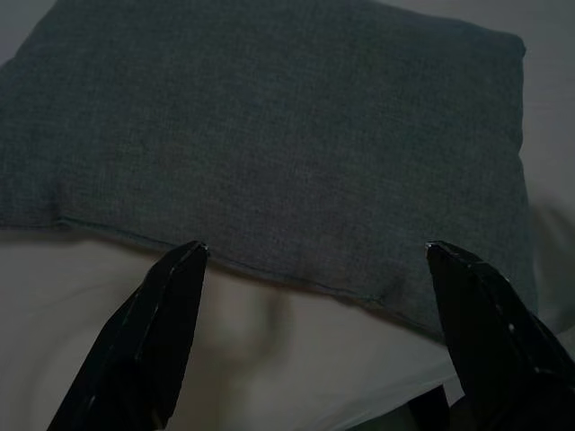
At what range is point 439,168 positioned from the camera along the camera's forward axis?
0.212m

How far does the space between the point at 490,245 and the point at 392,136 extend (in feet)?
0.272

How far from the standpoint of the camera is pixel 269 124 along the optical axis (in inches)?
8.02

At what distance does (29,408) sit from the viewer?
9.23 inches

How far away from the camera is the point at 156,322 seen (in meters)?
0.075

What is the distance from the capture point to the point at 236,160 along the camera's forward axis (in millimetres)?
195

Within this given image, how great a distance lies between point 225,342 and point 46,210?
0.140 meters

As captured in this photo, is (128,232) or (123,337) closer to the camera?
(123,337)

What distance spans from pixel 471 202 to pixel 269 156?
0.118 metres

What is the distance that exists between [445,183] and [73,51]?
0.750 feet

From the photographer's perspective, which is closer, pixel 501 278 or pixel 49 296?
pixel 501 278

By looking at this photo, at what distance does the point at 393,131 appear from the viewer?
21.5 cm

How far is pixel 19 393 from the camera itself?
0.778 feet

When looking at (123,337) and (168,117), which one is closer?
(123,337)

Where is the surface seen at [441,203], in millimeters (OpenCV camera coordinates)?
(86, -5, 204)

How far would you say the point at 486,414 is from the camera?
0.078m

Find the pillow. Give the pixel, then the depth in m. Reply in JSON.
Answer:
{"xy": [269, 134], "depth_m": 0.202}

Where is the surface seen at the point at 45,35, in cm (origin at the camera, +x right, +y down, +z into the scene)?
(-14.7, -10.6, 22.2)
